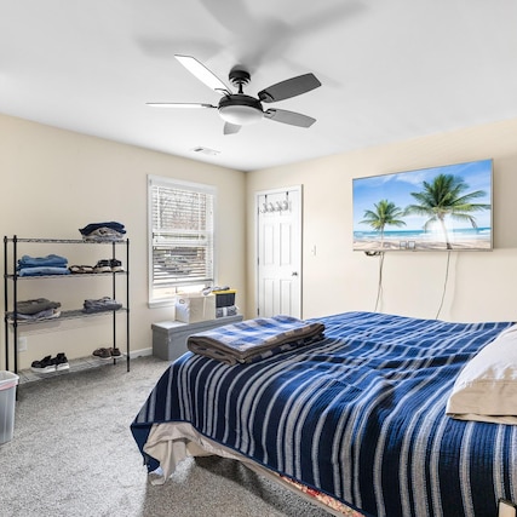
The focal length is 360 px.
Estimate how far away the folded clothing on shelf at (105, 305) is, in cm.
367.1
